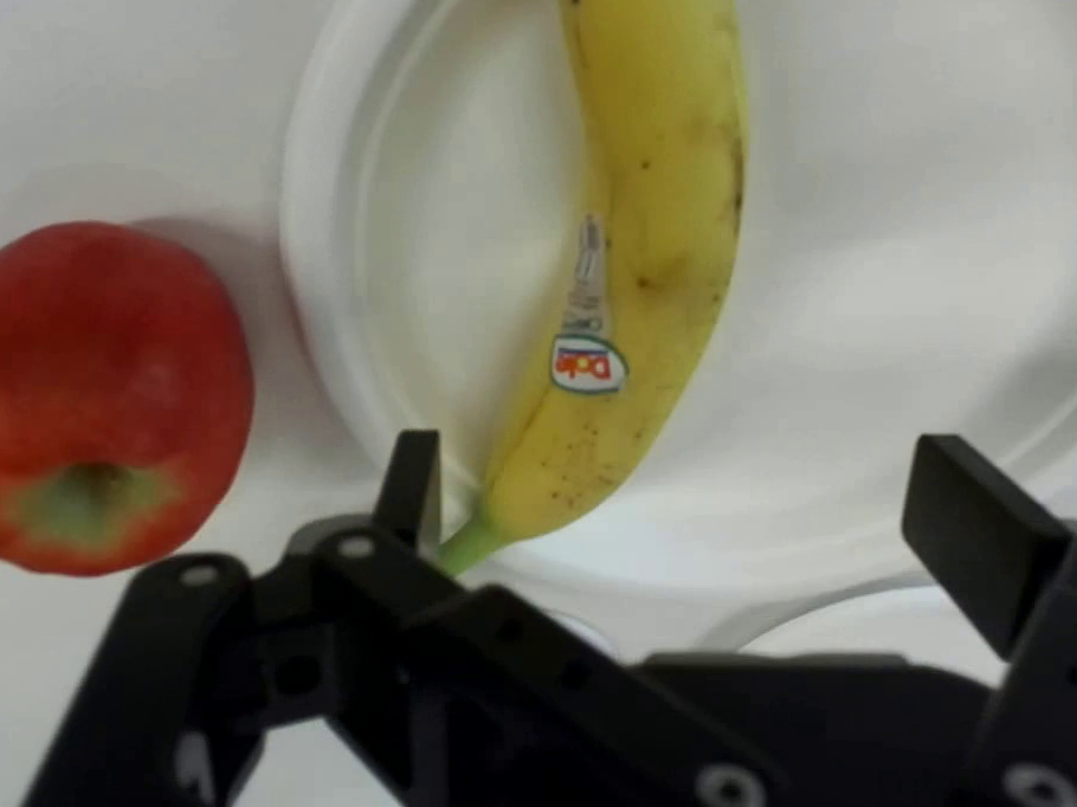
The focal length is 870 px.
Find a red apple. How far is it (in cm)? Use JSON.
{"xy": [81, 365], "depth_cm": 15.6}
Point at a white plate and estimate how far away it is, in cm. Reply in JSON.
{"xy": [1001, 240], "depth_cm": 21.0}
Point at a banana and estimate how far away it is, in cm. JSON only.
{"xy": [649, 6], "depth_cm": 15.6}
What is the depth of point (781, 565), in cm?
26.3
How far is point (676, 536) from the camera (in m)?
0.260
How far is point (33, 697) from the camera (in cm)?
30.8
